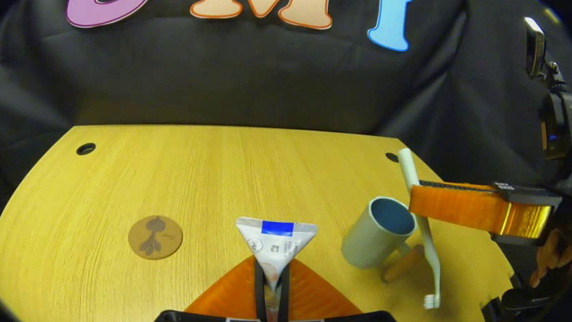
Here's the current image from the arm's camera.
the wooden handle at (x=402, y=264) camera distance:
23.2 cm.
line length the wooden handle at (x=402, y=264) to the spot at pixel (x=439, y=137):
77.6 cm.
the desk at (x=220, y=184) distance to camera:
40.2 cm.
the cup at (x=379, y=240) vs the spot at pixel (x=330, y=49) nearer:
The cup at (x=379, y=240).
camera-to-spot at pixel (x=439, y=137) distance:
77.2 cm.
